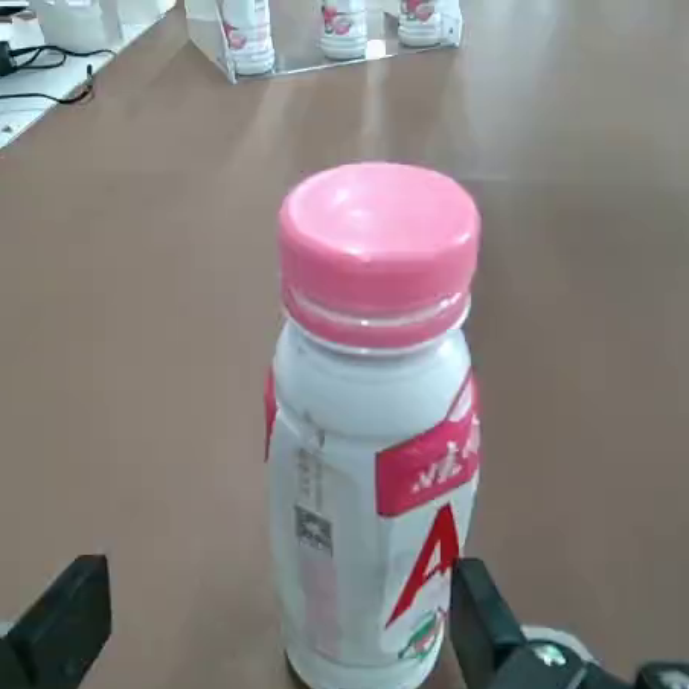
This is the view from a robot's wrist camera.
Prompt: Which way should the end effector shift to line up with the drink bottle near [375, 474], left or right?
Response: Going by the photo, right.

